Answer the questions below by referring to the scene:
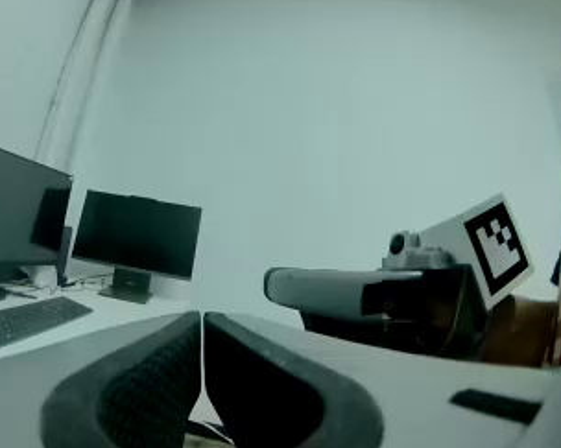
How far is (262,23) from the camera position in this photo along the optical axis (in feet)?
4.64

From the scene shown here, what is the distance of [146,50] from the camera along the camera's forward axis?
1.29 m

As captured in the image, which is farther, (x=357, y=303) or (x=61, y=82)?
(x=61, y=82)

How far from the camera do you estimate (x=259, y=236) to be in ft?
4.37

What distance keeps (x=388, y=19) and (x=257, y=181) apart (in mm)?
1346

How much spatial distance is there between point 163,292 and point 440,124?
168.1cm

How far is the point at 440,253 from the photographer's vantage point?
0.650ft

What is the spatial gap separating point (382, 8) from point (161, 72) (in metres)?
1.47

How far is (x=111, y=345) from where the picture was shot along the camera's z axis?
6.8 centimetres

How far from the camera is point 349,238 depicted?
1.37 meters

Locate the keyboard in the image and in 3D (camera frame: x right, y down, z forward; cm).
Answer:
[23,318], at (-62.2, 27.3, 50.4)

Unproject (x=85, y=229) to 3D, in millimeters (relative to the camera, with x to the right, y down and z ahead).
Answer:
(-827, 48, 1011)

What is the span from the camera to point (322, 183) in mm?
1376

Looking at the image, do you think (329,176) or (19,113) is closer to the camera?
(19,113)

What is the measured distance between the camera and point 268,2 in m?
1.44

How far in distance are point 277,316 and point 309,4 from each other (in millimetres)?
1796

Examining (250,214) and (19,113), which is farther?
(250,214)

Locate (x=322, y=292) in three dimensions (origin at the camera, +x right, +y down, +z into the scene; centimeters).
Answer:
(2.3, 3.7, 15.8)
